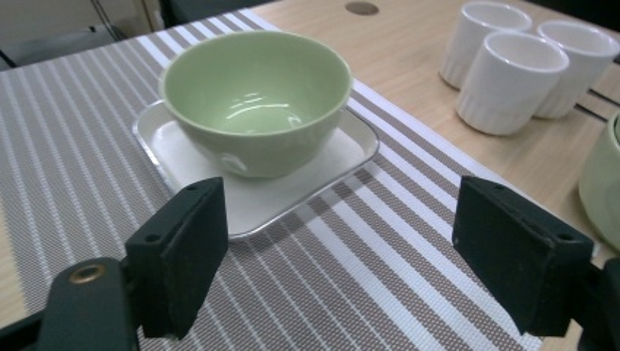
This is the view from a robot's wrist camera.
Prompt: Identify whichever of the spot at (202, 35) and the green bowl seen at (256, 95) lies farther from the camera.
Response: spot at (202, 35)

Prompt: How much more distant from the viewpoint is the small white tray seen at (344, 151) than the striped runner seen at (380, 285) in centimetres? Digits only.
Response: 7.1

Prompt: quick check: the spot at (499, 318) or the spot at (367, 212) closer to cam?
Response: spot at (499, 318)

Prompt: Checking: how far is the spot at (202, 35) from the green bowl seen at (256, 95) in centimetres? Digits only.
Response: 17.0

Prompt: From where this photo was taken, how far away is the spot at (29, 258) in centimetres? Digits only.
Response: 18.8

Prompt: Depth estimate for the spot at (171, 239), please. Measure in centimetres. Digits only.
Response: 6.8

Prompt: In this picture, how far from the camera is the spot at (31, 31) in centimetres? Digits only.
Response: 115.8

